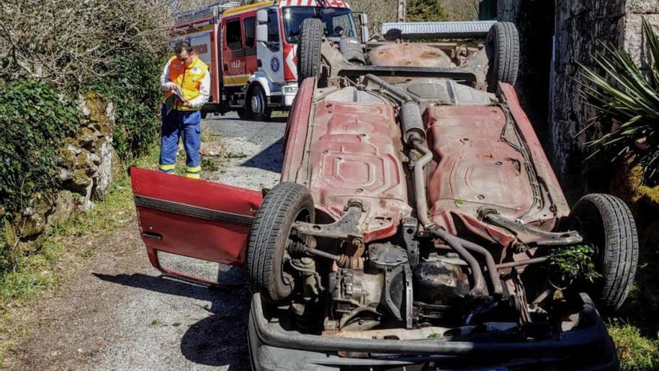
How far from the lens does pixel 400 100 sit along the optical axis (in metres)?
5.70

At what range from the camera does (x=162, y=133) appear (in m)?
6.70

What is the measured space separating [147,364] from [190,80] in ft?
11.6

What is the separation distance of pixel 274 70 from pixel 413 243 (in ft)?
33.6

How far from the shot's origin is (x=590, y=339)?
3037 mm

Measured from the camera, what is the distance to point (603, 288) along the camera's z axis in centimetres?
353

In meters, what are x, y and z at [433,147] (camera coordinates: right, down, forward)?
(0.83, -0.30, 4.91)

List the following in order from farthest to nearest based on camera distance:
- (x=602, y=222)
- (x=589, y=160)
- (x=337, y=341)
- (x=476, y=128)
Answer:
1. (x=589, y=160)
2. (x=476, y=128)
3. (x=602, y=222)
4. (x=337, y=341)

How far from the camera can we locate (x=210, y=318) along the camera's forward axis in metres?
4.60

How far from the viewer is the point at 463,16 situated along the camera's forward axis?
2884 centimetres

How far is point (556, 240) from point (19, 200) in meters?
4.15

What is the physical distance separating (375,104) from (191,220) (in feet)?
6.73

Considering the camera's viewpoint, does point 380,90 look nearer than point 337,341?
No

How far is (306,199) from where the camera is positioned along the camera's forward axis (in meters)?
3.84

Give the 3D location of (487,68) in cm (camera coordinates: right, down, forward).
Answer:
(162, -120, 636)

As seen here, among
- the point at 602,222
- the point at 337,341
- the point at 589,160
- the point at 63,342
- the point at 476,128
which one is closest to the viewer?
the point at 337,341

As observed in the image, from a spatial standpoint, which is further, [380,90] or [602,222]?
[380,90]

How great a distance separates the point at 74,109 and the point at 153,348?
3.18 meters

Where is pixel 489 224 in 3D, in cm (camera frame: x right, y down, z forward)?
(101, 25, 393)

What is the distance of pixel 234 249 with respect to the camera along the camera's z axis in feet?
14.5

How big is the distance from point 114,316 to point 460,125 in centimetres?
309

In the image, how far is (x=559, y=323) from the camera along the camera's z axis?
11.8ft
